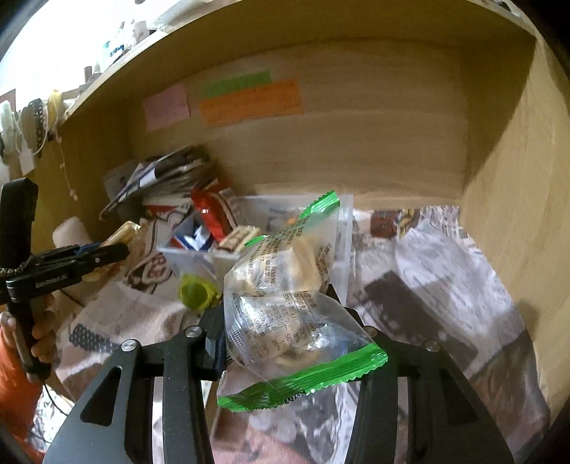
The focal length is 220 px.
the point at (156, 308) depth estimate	27.0 centimeters.
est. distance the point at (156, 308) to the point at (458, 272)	44.0 centimeters.
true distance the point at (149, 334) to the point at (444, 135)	55.3 centimeters.
